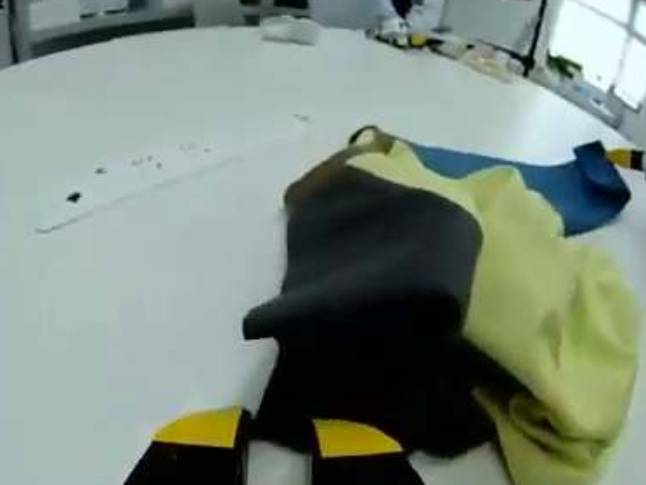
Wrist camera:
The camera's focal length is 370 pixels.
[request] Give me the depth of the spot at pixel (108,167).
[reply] around 23.0 cm
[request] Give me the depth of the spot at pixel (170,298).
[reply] around 15.6 cm
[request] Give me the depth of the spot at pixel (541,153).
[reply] around 47.2 cm
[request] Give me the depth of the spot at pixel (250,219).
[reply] around 21.3 cm
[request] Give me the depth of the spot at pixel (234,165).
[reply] around 25.8 cm
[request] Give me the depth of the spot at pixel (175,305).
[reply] around 15.5 cm
